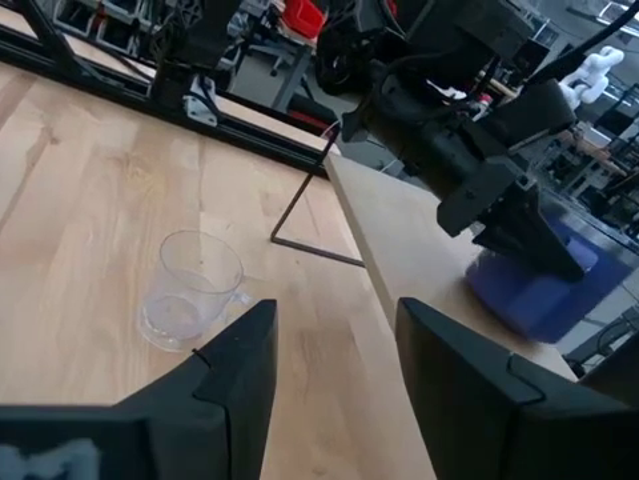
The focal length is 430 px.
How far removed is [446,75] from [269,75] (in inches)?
141.18

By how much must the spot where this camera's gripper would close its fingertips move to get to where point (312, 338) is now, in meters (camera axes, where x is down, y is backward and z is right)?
(0.089, -0.365, -0.013)

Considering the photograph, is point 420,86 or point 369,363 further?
point 369,363

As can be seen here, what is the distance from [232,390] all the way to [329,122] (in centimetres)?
278.9

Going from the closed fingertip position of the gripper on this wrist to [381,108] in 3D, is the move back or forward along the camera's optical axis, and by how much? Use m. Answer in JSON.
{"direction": "forward", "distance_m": 0.235}

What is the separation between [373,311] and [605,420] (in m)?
0.533

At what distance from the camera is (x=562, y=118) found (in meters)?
0.315

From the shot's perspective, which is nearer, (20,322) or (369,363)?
(20,322)

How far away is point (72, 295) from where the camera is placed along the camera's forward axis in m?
0.358

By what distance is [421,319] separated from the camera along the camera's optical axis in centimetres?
9.1

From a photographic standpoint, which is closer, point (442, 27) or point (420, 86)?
point (442, 27)

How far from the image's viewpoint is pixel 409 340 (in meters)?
0.095

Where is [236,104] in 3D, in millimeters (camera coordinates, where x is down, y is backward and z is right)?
(-261, -822, -162)

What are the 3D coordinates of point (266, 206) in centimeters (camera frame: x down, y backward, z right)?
(-5.0, -63.0, -7.8)

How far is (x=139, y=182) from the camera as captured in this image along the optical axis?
0.519 m

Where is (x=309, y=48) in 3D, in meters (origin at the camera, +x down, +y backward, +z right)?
(-1.113, -2.505, -0.062)

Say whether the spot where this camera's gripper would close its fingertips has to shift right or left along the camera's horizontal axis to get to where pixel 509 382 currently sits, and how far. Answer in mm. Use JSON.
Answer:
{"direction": "right", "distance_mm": 24}

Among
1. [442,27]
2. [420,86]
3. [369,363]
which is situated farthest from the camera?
[369,363]

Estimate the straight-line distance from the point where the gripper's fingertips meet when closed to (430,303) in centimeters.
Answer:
26.7

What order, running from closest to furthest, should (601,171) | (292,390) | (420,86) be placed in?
(420,86) → (292,390) → (601,171)

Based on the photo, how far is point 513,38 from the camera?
1.009ft

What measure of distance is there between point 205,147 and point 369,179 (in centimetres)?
29.9

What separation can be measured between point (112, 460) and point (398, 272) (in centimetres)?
34.9

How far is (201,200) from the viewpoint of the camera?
555 mm

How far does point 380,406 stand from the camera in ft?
1.482

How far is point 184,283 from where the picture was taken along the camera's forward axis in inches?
12.80

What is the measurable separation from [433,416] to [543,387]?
0.027 meters
